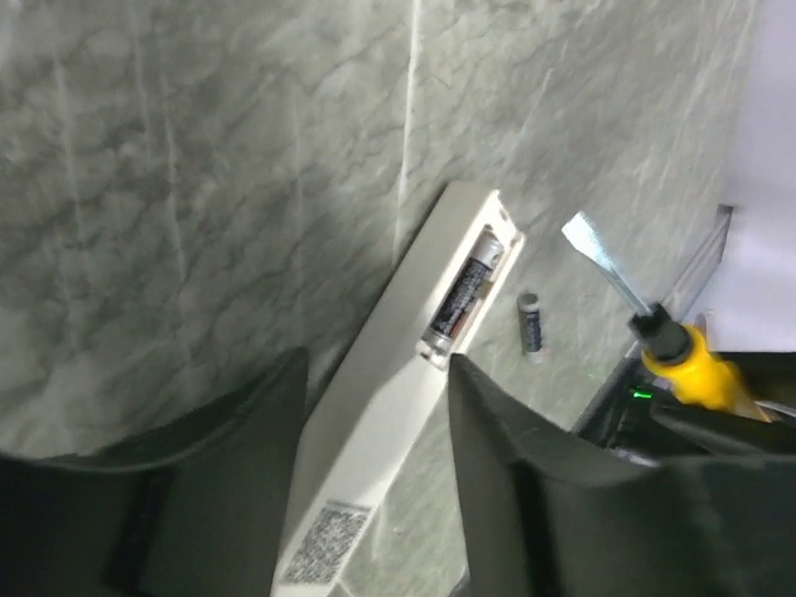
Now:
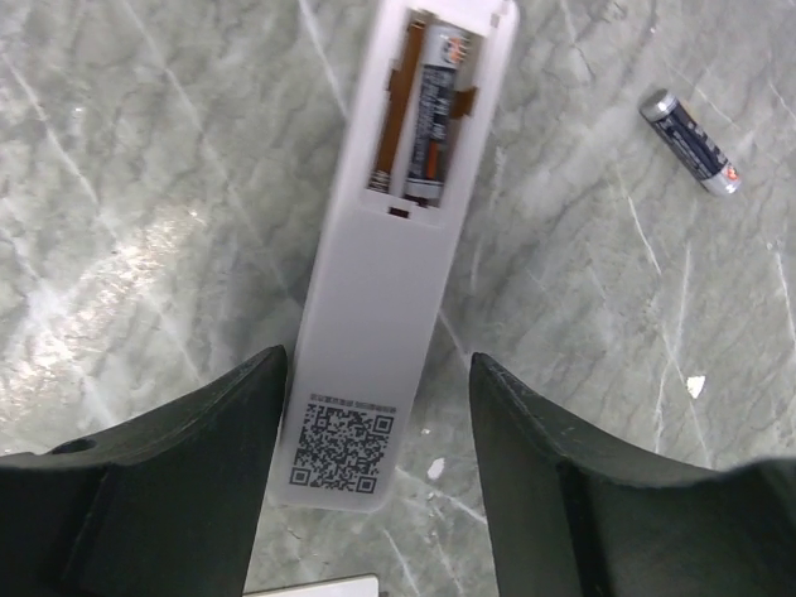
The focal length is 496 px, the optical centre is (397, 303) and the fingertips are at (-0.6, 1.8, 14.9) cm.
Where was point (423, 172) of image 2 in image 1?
[449, 331]
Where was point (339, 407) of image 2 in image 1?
[340, 510]
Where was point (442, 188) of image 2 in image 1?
[452, 344]
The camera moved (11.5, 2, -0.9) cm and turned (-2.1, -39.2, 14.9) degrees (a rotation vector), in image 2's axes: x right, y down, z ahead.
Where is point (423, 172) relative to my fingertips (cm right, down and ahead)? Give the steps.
Match in image 1: (449, 331)
Lens distortion: small
Corrected for the turn = (449, 331) rotated by (2.1, 39.2, -14.9) degrees = (897, 242)
Shift in x = 897 - 423 = 474 px
Pixels from centre = 897 - 397 = 500 px
Depth = (focal length * move right - pixels from centre * move ahead) / shift = (496 * 11.5 - 500 * (-0.9)) / 474 = (5704 - (-450)) / 474 = 6154 / 474 = 13.0 cm
Right of the camera = (x - centre x) * depth / focal length = (423 - 397) * 13.0 / 496 = 0.7 cm
Down from the camera = (y - centre y) * depth / focal length = (172 - 303) * 13.0 / 496 = -3.4 cm
From the fingertips = (right, down, depth) - fingertips = (0.7, -3.4, 13.0) - (-0.6, 1.8, 14.9) = (1.3, -5.2, -1.9) cm
Is that point where the fingertips would close? no
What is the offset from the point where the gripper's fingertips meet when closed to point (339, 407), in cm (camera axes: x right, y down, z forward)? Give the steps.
Match in image 1: (340, 510)
Lens distortion: small
Corrected for the turn = (340, 510) rotated by (2.1, 39.2, -14.9) degrees = (780, 490)
Shift in x = 780 - 339 = 441 px
Pixels from centre = 780 - 397 = 383 px
Depth = (focal length * move right - pixels from centre * move ahead) / shift = (496 * 11.5 - 383 * (-0.9)) / 441 = (5704 - (-344.7)) / 441 = 6048.7 / 441 = 13.7 cm
Right of the camera = (x - centre x) * depth / focal length = (339 - 397) * 13.7 / 496 = -1.6 cm
Down from the camera = (y - centre y) * depth / focal length = (407 - 303) * 13.7 / 496 = 2.9 cm
From the fingertips = (right, down, depth) - fingertips = (-1.6, 2.9, 13.7) - (-0.6, 1.8, 14.9) = (-1.0, 1.1, -1.2) cm
Is that point where the fingertips would close? yes
